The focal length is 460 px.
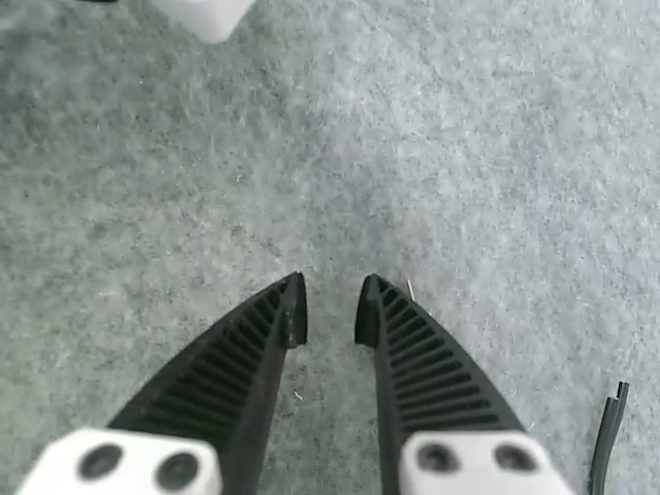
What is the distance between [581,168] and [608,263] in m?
0.066

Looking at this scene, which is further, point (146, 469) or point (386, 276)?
point (386, 276)

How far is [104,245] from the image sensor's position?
15.0 centimetres

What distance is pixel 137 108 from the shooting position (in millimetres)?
166

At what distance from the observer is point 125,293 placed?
0.150m

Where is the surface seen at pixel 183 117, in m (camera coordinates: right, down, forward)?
(-0.059, -0.049, 0.174)

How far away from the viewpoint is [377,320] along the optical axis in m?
0.125

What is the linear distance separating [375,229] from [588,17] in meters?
0.309

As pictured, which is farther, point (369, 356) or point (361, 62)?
point (361, 62)

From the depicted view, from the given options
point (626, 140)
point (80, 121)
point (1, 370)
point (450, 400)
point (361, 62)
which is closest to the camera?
point (450, 400)

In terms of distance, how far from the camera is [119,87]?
16.5cm

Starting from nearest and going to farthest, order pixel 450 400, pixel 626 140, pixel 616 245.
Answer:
pixel 450 400
pixel 616 245
pixel 626 140

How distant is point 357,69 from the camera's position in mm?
228

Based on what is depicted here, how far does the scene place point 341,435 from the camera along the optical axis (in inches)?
6.94

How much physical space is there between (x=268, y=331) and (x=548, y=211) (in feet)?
0.734

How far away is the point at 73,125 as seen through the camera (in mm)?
154

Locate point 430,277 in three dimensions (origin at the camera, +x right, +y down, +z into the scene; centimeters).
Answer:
(4.2, 1.4, 21.9)

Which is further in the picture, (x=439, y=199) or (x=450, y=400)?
(x=439, y=199)

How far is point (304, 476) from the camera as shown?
16.5 cm

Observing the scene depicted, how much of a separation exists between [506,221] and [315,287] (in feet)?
0.428

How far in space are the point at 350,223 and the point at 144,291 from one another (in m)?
0.088

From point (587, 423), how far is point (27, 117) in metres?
0.289

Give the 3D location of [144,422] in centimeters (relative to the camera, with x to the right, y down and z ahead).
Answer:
(-3.5, 3.2, 8.4)
